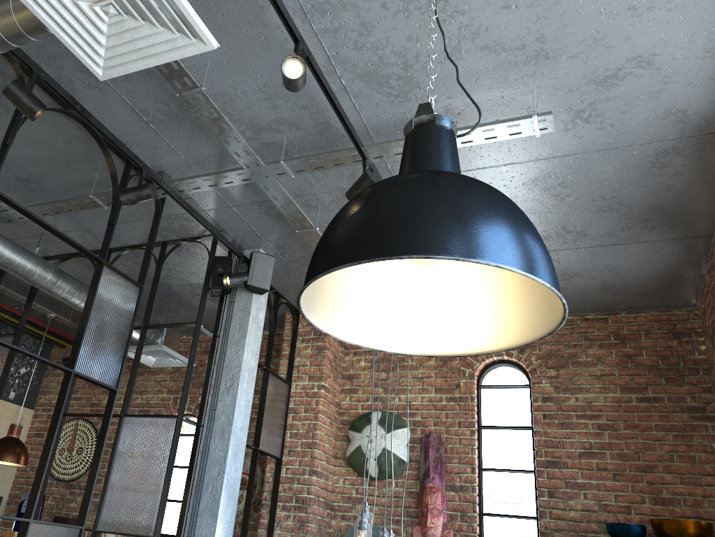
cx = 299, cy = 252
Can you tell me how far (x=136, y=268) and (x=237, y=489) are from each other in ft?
6.46

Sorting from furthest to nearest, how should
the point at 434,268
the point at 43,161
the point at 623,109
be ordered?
1. the point at 43,161
2. the point at 623,109
3. the point at 434,268

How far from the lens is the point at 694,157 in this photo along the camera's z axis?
9.68ft

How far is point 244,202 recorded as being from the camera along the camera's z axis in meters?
3.80

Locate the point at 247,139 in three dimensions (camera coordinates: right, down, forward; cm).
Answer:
(-27, -59, 322)

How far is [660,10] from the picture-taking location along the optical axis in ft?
7.37

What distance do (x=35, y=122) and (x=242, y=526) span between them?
2951 millimetres

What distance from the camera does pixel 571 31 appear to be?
7.79 ft

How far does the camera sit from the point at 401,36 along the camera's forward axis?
2.49m

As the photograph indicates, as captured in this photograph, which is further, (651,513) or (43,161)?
(651,513)

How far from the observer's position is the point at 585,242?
12.4 ft

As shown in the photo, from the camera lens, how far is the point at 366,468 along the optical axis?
4.75 meters

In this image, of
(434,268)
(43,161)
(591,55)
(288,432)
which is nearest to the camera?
(434,268)

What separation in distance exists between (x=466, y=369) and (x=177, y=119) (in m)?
3.06

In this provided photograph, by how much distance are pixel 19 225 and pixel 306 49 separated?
2953 mm

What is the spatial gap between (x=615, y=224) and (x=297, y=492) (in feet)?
9.49

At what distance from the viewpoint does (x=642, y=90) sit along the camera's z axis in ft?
8.54

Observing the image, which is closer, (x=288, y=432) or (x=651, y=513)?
(x=651, y=513)

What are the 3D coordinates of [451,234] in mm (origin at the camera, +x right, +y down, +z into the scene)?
(259, -31, 1045)

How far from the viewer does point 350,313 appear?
1.47 metres

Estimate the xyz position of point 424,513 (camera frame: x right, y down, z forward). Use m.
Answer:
(0.90, 1.87, 4.42)

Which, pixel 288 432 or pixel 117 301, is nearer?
pixel 117 301

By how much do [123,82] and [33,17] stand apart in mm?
834
